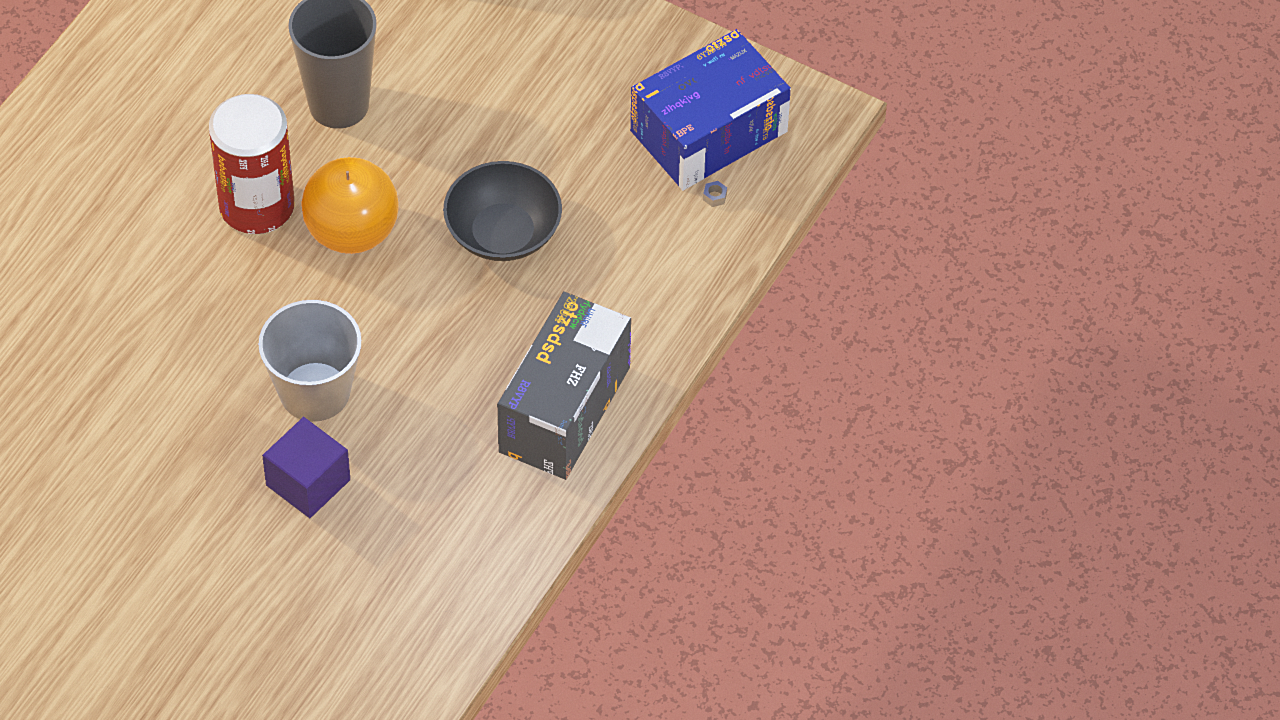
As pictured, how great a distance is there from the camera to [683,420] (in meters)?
4.355

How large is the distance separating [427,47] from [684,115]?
0.879 feet

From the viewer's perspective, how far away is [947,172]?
455.4cm

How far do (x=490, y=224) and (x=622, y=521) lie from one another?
975 mm

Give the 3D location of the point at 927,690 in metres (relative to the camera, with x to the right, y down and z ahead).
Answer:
(0.310, 0.357, 4.169)

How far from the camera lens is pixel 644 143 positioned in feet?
11.177

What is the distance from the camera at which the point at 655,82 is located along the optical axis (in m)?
3.370

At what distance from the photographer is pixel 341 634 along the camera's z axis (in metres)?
3.135

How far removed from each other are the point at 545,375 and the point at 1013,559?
1.200 meters

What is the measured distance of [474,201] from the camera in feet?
11.037

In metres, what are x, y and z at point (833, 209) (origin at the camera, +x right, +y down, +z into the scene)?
(0.227, -0.176, 4.521)

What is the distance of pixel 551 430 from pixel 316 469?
0.640 ft

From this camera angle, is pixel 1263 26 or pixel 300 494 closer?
pixel 300 494

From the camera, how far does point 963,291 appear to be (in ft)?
14.631

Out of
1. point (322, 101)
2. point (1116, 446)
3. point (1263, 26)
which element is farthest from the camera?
point (1263, 26)

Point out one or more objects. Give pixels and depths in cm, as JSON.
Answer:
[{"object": "box", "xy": [709, 109], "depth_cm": 335.5}]

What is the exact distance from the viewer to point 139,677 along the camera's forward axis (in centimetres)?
311.0

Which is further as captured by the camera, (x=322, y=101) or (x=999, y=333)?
(x=999, y=333)
